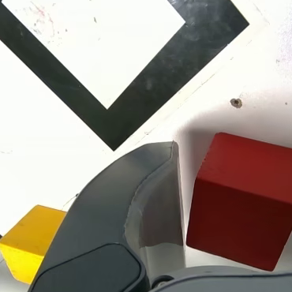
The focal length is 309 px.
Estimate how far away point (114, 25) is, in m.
0.136
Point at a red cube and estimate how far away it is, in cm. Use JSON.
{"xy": [245, 198], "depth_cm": 11.5}
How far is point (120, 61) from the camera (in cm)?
14.5
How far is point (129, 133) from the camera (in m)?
0.166
